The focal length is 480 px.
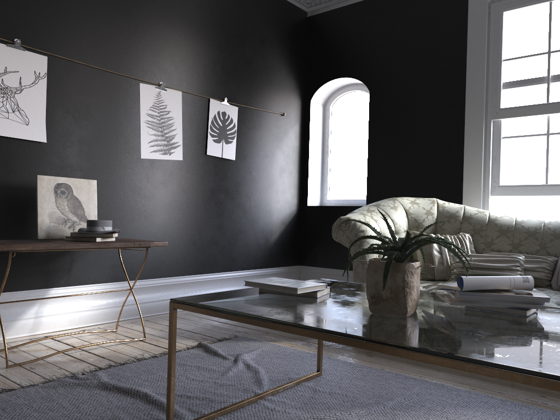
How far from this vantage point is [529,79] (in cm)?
441

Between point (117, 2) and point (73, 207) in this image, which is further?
point (117, 2)

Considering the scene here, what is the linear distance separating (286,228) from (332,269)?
0.74 metres

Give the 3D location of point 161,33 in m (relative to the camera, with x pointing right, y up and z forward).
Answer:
(-1.08, 1.70, 4.42)

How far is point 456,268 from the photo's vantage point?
12.0ft

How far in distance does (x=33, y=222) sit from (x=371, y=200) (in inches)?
136

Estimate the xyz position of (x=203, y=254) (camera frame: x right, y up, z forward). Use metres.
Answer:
(-0.77, -0.34, 4.87)

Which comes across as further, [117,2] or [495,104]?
[495,104]

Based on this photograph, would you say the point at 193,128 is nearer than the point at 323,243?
Yes

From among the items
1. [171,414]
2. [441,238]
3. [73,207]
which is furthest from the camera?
[73,207]

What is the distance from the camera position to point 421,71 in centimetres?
515

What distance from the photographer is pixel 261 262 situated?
18.2 ft

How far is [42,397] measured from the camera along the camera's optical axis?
234 cm

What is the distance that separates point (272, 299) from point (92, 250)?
243cm

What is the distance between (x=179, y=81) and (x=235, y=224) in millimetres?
1574

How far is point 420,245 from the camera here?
1778mm

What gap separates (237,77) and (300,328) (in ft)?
13.5

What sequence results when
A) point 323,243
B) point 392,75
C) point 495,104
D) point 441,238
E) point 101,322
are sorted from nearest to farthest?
point 441,238, point 101,322, point 495,104, point 392,75, point 323,243

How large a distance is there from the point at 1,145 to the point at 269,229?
117 inches

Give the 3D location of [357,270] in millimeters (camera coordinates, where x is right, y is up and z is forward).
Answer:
(595, -391, 3700)

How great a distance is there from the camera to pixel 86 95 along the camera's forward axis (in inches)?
152

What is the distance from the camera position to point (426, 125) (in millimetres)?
5102

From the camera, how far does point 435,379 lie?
2.81 meters
